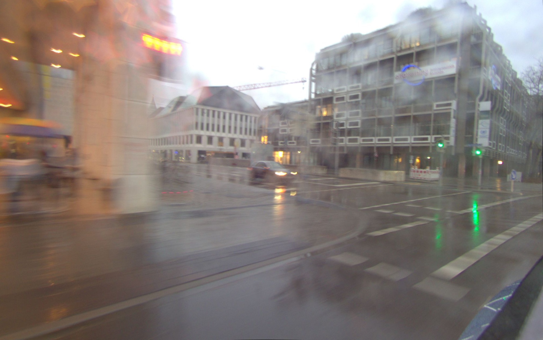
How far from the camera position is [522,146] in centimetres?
5844

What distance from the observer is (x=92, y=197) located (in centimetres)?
967

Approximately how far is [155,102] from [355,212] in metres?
6.68

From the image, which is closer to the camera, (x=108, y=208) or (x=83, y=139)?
(x=108, y=208)

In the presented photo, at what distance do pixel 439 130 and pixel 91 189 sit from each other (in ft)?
153

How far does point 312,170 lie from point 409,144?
18.1 m

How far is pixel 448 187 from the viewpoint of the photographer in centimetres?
1754

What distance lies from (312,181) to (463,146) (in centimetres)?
2547

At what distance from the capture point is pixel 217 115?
2761 inches

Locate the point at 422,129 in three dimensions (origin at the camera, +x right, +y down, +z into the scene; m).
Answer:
(21.56, -5.05, 39.17)

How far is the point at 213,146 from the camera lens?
229 feet

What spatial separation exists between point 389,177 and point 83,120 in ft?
73.8

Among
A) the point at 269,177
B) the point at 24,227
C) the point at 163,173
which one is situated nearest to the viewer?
the point at 24,227

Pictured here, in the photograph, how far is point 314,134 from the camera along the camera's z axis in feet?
167

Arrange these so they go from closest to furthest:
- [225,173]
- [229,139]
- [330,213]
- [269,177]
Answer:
[330,213], [269,177], [225,173], [229,139]

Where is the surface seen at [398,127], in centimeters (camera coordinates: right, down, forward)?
(1855, -536, 3988)

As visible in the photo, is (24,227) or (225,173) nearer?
(24,227)

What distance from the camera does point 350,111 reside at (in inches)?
1942

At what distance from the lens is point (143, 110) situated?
7356 mm

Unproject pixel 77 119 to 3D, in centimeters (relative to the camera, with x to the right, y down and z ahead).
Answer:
(-1577, -376, 2326)

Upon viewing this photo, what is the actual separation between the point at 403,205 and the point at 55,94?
6019 centimetres

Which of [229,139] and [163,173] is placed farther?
[229,139]

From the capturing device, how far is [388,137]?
40821mm
